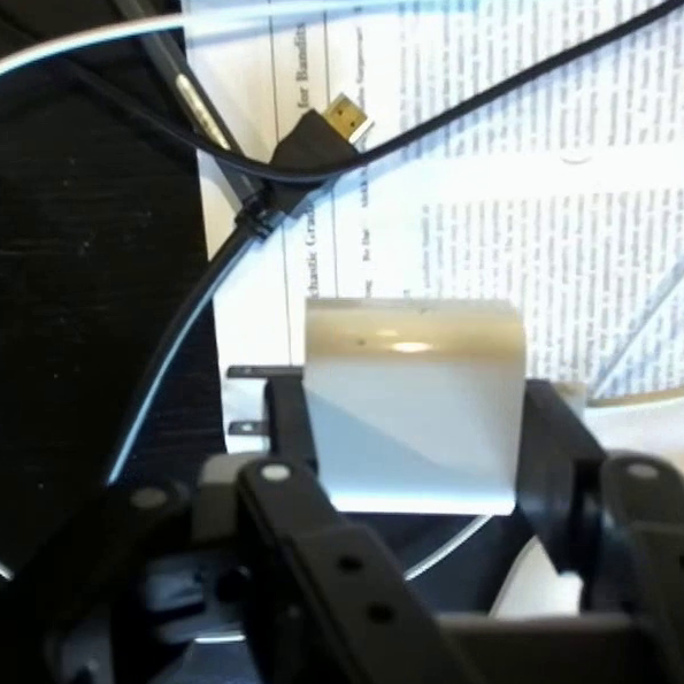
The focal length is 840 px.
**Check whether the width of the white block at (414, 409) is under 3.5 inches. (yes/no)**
Yes

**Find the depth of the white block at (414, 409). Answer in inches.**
About 6.3 inches

